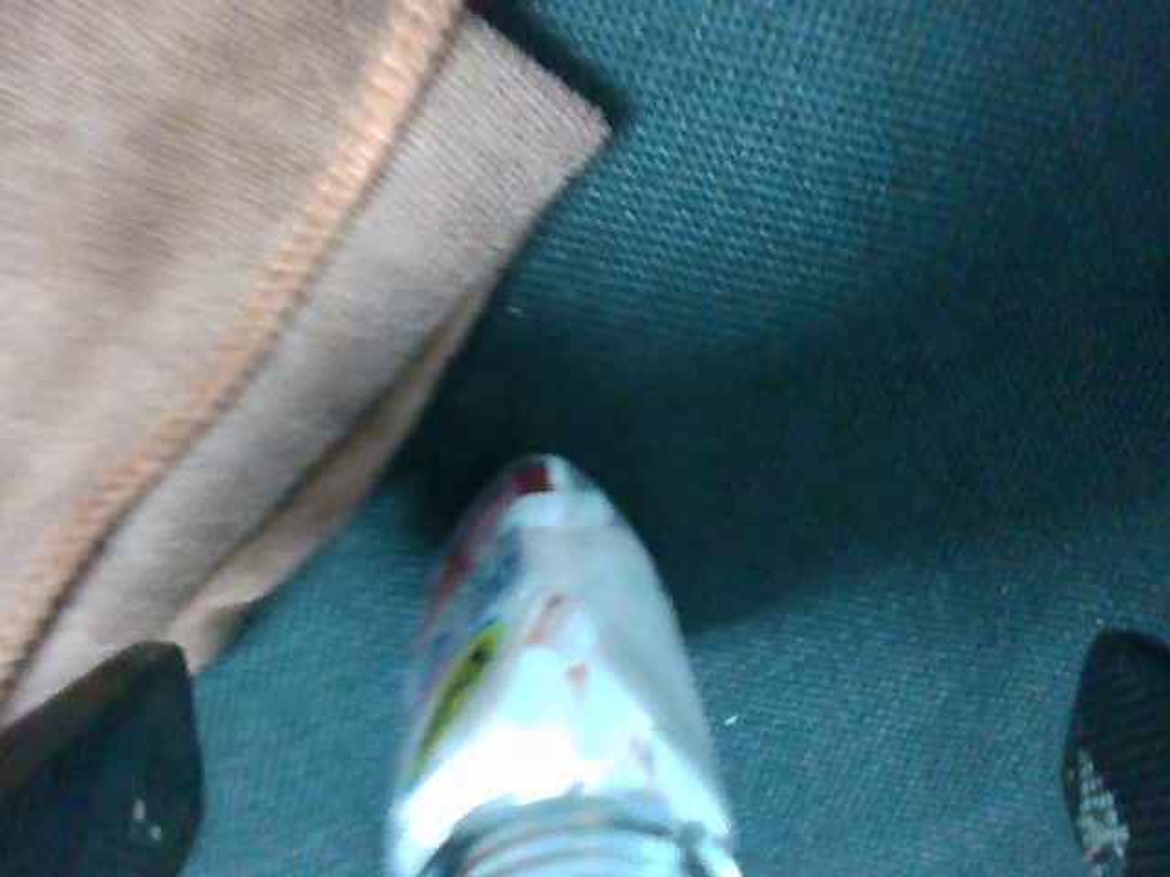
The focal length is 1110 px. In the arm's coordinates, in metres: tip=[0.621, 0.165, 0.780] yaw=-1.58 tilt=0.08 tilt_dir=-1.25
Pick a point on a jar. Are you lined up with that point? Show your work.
Jar: at (551, 695)
Where the gripper would land: (625, 715)
Error right in the image ≈ -0.008 m
Error up in the image ≈ 0.008 m
Image right, in the arm's axes = (cos(yaw), sin(yaw)) = (cos(-1.58), sin(-1.58)) = (-0.009, -1.000)
Image up, in the arm's axes = (-sin(yaw), cos(yaw)) = (1.000, -0.009)
Move = error right · image right + error up · image up = -0.008 · (-0.009, -1.000) + 0.008 · (1.000, -0.009) = (0.008, 0.008) m
Target = tip + move = (0.621, 0.165) + (0.008, 0.008) = (0.629, 0.173) m
Distance to move = √(0.008² + 0.008²) = 0.011 m
Lined up (within 0.02 m)? 0.011 < 0.02, so yes
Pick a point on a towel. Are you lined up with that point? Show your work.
Towel: at (185, 274)
Where the gripper would land: (625, 715)
Error right in the image ≈ -0.048 m
Error up in the image ≈ 0.046 m
Image right, in the arm's axes = (cos(yaw), sin(yaw)) = (cos(-1.58), sin(-1.58)) = (-0.009, -1.000)
Image up, in the arm's axes = (-sin(yaw), cos(yaw)) = (1.000, -0.009)
Move = error right · image right + error up · image up = -0.048 · (-0.009, -1.000) + 0.046 · (1.000, -0.009) = (0.046, 0.048) m
Target = tip + move = (0.621, 0.165) + (0.046, 0.048) = (0.667, 0.213) m
Distance to move = √(0.046² + 0.048²) = 0.066 m
Lined up (within 0.02 m)? 0.066 ≥ 0.02, so no
